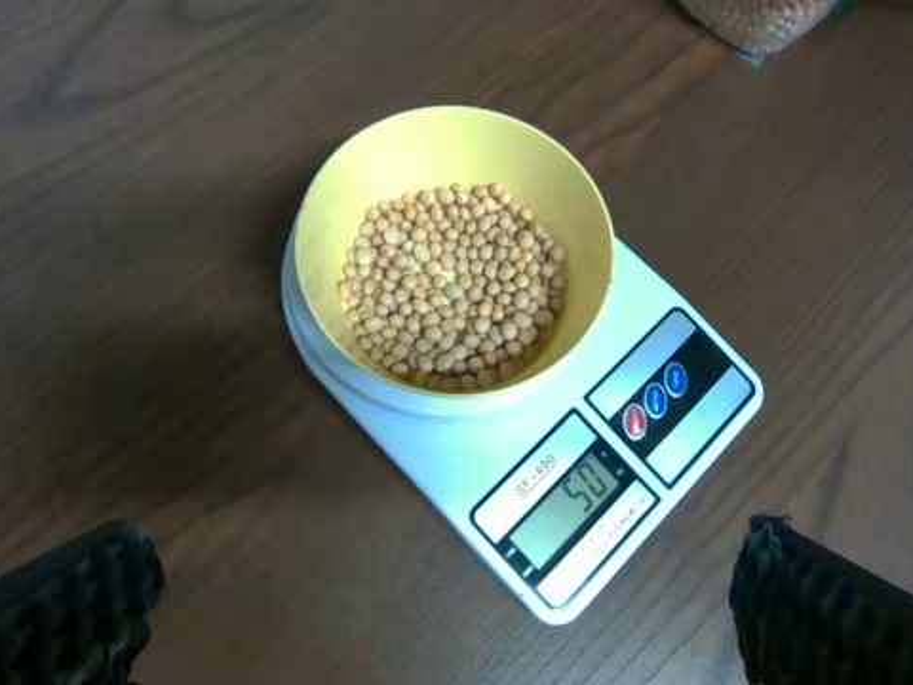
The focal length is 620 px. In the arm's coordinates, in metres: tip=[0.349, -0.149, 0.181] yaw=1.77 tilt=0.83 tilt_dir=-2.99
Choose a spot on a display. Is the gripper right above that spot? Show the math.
Display: pixel (584, 488)
Spot straight below the gripper: (429, 578)
Error right in the image ≈ 0.067 m
Error up in the image ≈ 0.038 m
Image right, in the arm's axes = (cos(yaw), sin(yaw)) = (cos(1.77), sin(1.77)) = (-0.198, 0.980)
Image up, in the arm's axes = (-sin(yaw), cos(yaw)) = (-0.980, -0.198)
Move = error right · image right + error up · image up = 0.067 · (-0.198, 0.980) + 0.038 · (-0.980, -0.198) = (-0.051, 0.058) m
New position = tip + move = (0.349, -0.149) + (-0.051, 0.058) = (0.298, -0.091) m
Distance to move = √((-0.051)² + 0.058²) = 0.077 m
Lined up (within 0.02 m)? 0.077 ≥ 0.02, so no
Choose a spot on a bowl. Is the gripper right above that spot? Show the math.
Bowl: pixel (436, 145)
Spot straight below the gripper: (429, 578)
Error right in the image ≈ -0.001 m
Error up in the image ≈ 0.175 m
Image right, in the arm's axes = (cos(yaw), sin(yaw)) = (cos(1.77), sin(1.77)) = (-0.198, 0.980)
Image up, in the arm's axes = (-sin(yaw), cos(yaw)) = (-0.980, -0.198)
Move = error right · image right + error up · image up = -0.001 · (-0.198, 0.980) + 0.175 · (-0.980, -0.198) = (-0.171, -0.036) m
New position = tip + move = (0.349, -0.149) + (-0.171, -0.036) = (0.178, -0.185) m
Distance to move = √((-0.171)² + (-0.036)²) = 0.175 m
Lined up (within 0.02 m)? 0.175 ≥ 0.02, so no
